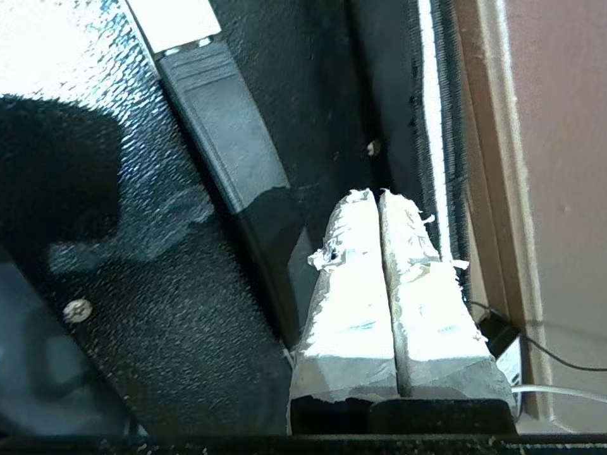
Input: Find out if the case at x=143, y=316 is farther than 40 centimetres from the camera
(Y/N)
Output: N
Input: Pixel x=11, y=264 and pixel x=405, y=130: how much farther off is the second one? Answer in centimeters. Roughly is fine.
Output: approx. 5 centimetres
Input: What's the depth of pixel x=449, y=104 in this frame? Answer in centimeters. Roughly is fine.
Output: approx. 18 centimetres
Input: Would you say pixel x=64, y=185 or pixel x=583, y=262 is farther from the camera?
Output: pixel x=583, y=262
